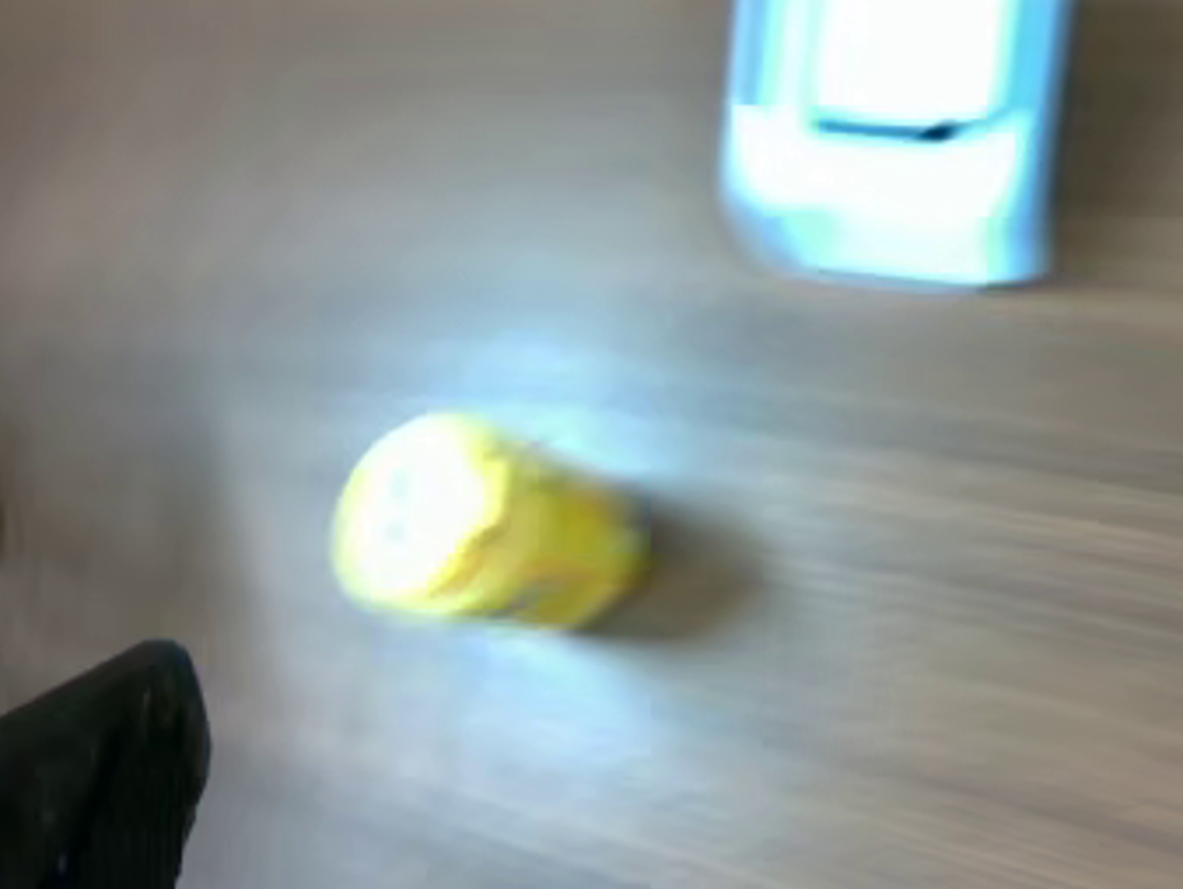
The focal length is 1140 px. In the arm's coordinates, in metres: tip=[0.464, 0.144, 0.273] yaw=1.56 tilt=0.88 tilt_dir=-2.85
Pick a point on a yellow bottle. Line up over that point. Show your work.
Yellow bottle: at (488, 533)
Spot straight below the gripper: (1067, 745)
Offset right in the image ≈ -0.151 m
Offset up in the image ≈ 0.055 m
Image right, in the arm's axes = (cos(yaw), sin(yaw)) = (cos(1.56), sin(1.56)) = (0.011, 1.000)
Image up, in the arm's axes = (-sin(yaw), cos(yaw)) = (-1.000, 0.011)
Move = offset right × image right + offset up × image up = -0.151 × (0.011, 1.000) + 0.055 × (-1.000, 0.011) = (-0.057, -0.150) m
Target = tip + move = (0.464, 0.144) + (-0.057, -0.150) = (0.407, -0.006) m
Distance to move = √((-0.057)² + (-0.150)²) = 0.160 m
Lined up before moving (within 0.02 m)? 0.160 ≥ 0.02, so no
